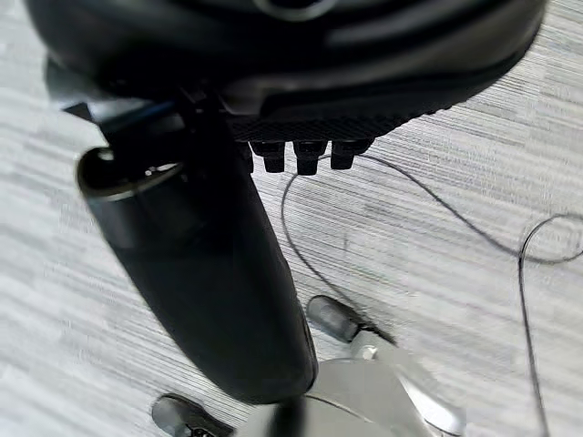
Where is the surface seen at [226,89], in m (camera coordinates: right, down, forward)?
(-0.013, -0.027, 0.053)

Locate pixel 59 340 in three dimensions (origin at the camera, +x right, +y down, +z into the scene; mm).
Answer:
(-564, 276, 665)

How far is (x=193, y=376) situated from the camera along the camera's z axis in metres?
0.626

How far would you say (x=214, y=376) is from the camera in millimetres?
73

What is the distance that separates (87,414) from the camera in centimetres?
64.0

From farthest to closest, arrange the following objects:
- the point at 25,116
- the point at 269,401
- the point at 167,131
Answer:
the point at 25,116
the point at 269,401
the point at 167,131

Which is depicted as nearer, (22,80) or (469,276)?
(469,276)

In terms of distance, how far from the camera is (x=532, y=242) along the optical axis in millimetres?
558

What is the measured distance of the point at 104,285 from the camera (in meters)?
0.665

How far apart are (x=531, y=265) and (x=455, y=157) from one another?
0.266 m

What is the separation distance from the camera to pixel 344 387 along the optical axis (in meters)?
0.184

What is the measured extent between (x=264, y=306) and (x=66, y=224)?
834mm

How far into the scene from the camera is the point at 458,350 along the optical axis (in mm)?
555

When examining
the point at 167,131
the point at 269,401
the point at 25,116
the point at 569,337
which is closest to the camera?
the point at 167,131

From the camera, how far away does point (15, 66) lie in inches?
30.72

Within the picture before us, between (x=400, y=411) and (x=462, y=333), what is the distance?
469 millimetres

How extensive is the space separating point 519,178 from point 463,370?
0.411 meters

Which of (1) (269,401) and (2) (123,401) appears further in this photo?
(2) (123,401)

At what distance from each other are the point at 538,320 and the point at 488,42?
2.354ft

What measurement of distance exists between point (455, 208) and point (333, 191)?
0.829ft

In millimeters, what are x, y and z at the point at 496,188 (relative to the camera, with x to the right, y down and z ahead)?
(426, -81, 569)

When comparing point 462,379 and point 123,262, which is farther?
point 462,379

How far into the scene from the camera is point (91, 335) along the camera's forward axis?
25.85 inches
